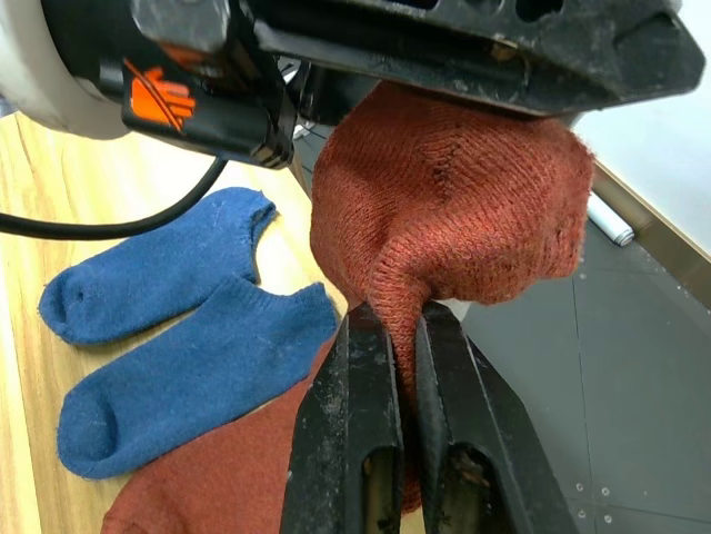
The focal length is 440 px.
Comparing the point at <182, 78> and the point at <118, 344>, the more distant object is the point at <118, 344>.
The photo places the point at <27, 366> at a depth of 28.9 centimeters.
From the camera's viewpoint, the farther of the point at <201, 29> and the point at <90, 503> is the point at <90, 503>.
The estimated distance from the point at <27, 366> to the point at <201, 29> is 32.0 centimeters.
